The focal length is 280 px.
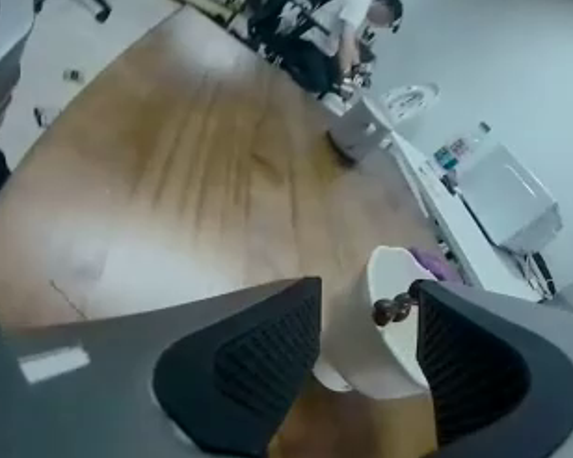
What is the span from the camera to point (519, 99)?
49.45 inches

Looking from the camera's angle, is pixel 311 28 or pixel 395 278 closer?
pixel 395 278

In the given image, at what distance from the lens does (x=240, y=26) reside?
2.088 metres

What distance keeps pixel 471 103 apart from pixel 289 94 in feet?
5.901

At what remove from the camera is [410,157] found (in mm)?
712

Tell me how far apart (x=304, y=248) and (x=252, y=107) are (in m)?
0.209

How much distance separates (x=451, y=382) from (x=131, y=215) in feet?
0.658

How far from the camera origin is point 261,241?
0.257 m

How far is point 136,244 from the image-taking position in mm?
188

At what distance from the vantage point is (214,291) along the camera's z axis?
207 mm

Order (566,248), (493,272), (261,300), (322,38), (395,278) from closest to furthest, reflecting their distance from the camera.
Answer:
(261,300) < (395,278) < (493,272) < (566,248) < (322,38)

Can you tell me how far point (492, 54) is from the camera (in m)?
1.426

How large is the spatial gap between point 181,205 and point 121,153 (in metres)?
0.060

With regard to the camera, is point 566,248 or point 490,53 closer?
point 566,248

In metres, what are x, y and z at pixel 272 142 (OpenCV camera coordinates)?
(-0.021, -0.108, 0.354)

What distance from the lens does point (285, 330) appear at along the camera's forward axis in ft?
0.330

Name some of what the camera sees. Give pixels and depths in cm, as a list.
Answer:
- cup (359,336): 16.1 cm

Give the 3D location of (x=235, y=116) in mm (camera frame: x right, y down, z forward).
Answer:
(-67, -132, 331)
